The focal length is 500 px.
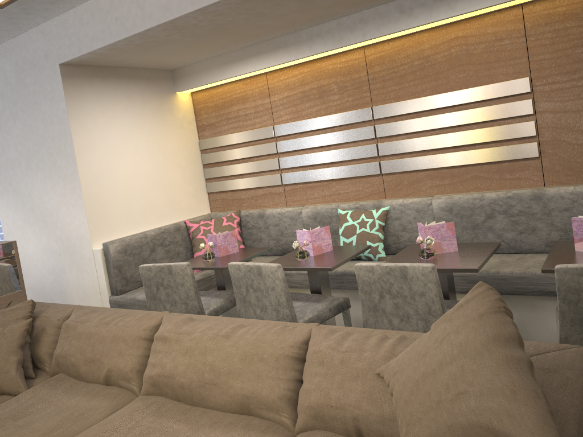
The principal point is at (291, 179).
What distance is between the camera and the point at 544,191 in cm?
301

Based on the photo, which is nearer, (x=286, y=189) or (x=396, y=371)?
(x=396, y=371)

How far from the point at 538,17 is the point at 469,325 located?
8.16 ft

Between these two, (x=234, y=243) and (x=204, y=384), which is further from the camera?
(x=234, y=243)

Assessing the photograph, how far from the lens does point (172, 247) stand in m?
4.10

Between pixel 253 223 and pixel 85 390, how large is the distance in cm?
217

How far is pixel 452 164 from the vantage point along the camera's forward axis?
343 cm

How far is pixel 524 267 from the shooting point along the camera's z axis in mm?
2824

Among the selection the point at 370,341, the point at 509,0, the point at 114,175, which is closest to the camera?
the point at 370,341

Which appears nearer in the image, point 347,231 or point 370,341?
point 370,341

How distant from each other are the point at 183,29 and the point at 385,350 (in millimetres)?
2424

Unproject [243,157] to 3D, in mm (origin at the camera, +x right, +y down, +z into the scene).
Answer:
(-424, -185, 4433)

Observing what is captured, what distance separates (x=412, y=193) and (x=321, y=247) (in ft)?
3.04

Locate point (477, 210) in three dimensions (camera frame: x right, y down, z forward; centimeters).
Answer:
(119, 20, 322)

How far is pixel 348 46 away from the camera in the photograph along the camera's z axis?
12.1 feet

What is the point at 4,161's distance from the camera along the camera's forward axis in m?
4.22

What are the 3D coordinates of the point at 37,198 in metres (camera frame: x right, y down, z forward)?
(-2.03, 0.15, 4.02)

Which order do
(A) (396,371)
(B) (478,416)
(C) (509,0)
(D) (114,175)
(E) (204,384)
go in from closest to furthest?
(B) (478,416) → (A) (396,371) → (E) (204,384) → (C) (509,0) → (D) (114,175)

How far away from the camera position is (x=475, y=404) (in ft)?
3.72

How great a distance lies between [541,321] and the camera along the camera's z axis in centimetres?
284

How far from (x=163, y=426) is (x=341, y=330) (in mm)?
729

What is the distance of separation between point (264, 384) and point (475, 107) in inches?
92.8

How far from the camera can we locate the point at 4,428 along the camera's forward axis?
6.64ft
